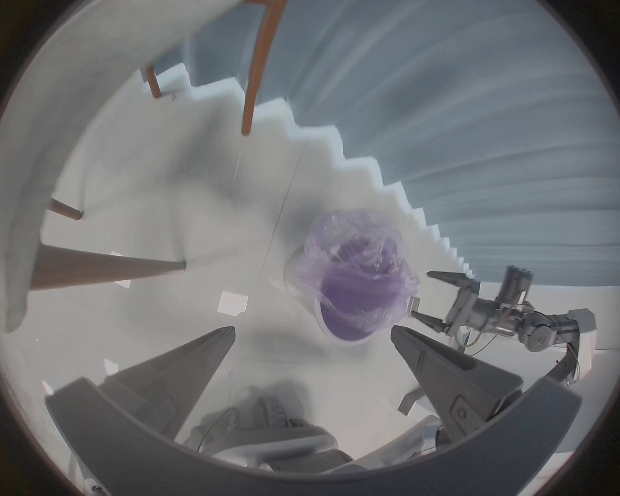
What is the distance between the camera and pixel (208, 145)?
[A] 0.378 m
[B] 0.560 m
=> A
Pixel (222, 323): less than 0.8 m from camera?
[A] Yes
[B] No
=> A
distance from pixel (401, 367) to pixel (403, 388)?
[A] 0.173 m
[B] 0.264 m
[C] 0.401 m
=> B
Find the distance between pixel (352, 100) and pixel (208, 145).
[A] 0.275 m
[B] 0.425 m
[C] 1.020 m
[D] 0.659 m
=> B
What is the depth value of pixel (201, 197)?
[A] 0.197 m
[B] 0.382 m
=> B
